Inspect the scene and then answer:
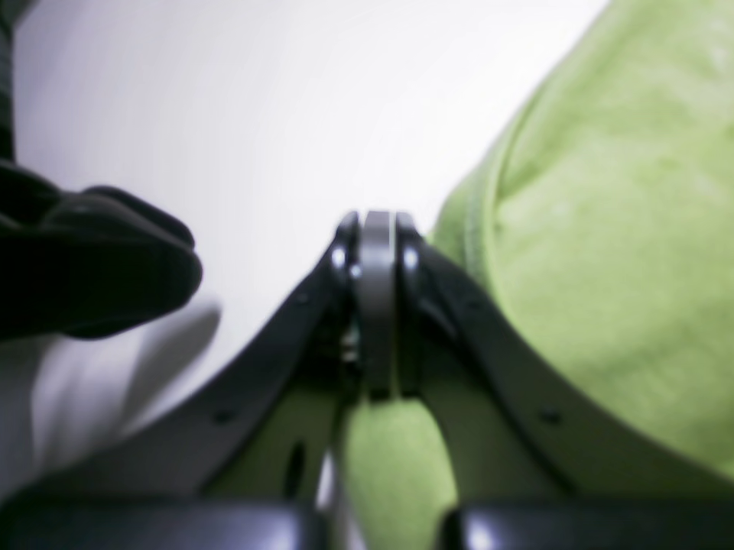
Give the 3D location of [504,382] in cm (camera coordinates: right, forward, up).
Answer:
(2.1, 6.3, -1.7)

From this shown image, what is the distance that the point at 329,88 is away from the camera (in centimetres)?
16.5

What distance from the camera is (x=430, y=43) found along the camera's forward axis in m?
0.149

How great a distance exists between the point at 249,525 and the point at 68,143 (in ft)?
0.957

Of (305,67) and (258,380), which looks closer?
(258,380)

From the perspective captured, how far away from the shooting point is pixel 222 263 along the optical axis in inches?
6.49

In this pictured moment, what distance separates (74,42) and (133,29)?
73mm

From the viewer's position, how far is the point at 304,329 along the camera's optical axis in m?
0.078

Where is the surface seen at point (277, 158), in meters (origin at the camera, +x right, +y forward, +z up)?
(-0.035, 0.168, 0.046)

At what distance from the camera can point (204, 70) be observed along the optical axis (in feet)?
0.678

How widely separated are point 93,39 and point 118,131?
103 mm

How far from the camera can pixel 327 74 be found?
0.551ft

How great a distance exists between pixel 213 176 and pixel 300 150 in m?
0.044

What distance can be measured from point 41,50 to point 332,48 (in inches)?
11.23

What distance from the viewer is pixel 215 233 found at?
171 millimetres

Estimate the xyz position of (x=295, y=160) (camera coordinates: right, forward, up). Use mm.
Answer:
(-27, 163, 44)

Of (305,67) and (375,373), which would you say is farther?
(305,67)

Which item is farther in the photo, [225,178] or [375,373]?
[225,178]

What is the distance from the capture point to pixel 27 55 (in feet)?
1.096

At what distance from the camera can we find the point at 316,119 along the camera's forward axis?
0.164 meters

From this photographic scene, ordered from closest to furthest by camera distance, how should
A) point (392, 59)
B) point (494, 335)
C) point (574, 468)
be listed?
point (574, 468), point (494, 335), point (392, 59)

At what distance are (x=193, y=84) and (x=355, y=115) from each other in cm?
10.2

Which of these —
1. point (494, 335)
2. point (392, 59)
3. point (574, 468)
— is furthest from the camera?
point (392, 59)
